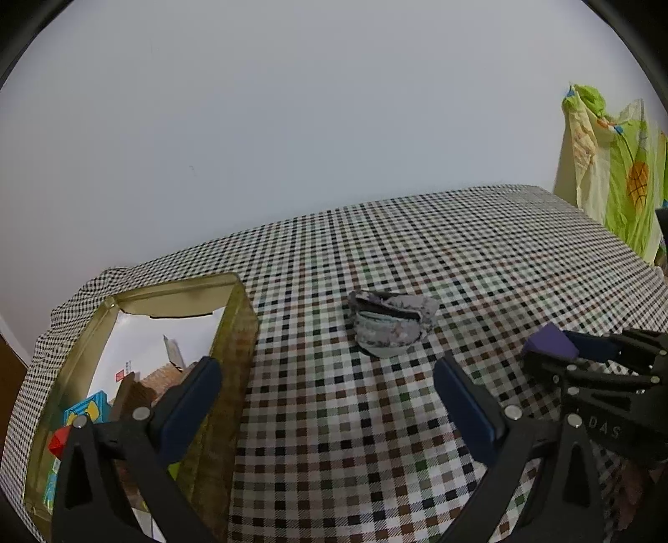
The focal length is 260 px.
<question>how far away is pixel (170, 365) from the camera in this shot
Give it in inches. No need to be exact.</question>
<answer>6</answer>
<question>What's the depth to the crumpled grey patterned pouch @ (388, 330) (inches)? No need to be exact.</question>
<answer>6</answer>
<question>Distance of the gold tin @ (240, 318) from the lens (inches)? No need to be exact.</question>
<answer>7</answer>
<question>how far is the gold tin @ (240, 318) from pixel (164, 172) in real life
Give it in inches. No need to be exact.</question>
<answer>12</answer>
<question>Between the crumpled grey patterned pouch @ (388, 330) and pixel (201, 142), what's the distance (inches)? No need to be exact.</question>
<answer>14</answer>
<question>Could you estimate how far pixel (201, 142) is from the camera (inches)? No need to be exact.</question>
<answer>12</answer>
